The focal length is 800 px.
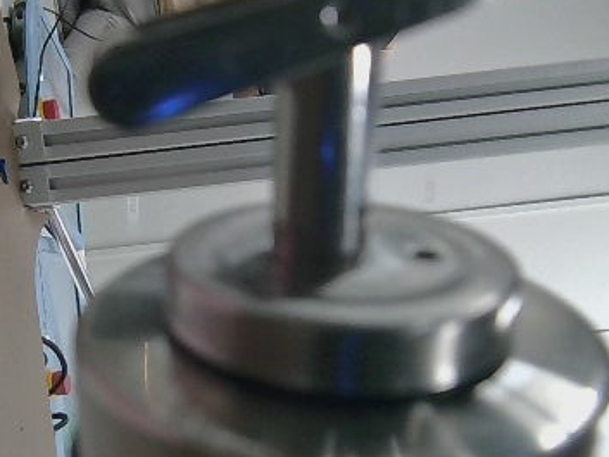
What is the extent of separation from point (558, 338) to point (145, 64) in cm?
12.9

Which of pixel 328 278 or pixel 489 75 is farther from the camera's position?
pixel 489 75

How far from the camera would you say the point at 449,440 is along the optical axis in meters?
0.152

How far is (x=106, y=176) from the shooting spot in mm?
579

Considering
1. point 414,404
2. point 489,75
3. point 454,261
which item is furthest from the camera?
point 489,75

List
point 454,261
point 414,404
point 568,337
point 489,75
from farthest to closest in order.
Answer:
point 489,75 → point 568,337 → point 454,261 → point 414,404

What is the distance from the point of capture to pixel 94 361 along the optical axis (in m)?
0.170

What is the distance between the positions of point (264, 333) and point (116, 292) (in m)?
0.056

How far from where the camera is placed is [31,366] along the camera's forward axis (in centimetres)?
57.3

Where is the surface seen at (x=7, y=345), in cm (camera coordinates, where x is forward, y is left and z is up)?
(52.3, 20.2, -8.0)

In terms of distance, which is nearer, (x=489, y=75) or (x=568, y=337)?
(x=568, y=337)

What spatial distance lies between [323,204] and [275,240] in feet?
0.054

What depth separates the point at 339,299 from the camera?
162mm

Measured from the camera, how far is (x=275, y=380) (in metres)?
0.156

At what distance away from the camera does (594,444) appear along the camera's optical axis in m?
0.187

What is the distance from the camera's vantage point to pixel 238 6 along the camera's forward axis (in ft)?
0.464

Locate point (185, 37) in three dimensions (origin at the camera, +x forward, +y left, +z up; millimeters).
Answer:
(137, 20, 33)

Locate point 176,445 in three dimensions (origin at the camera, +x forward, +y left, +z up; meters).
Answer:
(0.147, 0.024, -0.041)

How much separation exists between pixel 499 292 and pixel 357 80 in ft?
0.182

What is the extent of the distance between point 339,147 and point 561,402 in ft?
0.246

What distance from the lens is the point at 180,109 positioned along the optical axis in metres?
0.142

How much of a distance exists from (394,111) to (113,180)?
0.209m

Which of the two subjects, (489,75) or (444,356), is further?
(489,75)
